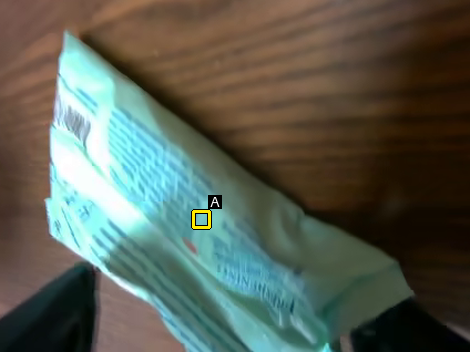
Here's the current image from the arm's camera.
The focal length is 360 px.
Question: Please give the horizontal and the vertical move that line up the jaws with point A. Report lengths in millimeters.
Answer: left: 8 millimetres, then up: 13 millimetres

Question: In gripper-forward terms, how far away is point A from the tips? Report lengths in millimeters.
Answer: 10 millimetres

